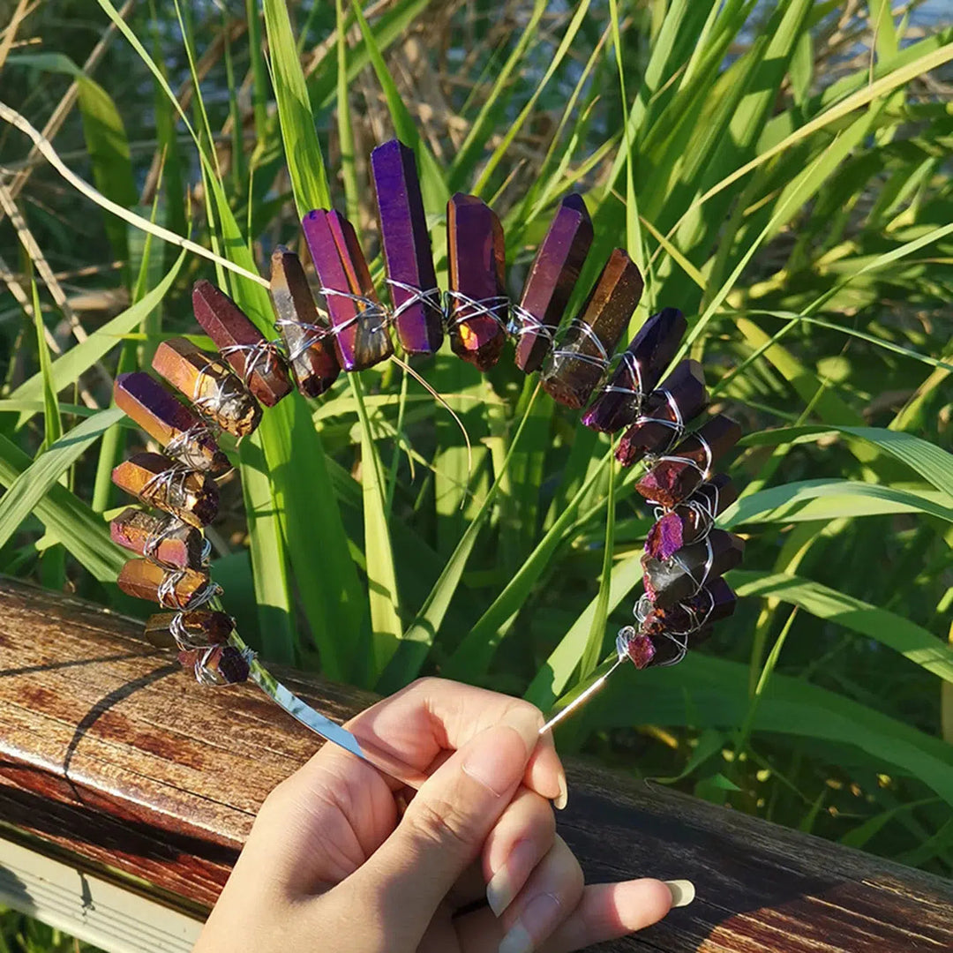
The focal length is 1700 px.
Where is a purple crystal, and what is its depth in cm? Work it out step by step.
Position in the image: (407, 248)
Edges: (390, 141), (424, 353)
Size in pixels = sqrt((424 - 390)**2 + (353 - 141)**2) = 215 px
Real size ~ 5.4 cm
Depth = focal length * real size / size in pixels = 1700 * 5.4 / 215 = 42.7 cm
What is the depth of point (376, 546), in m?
0.501
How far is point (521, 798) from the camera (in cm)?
41.5
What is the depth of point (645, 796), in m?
0.448
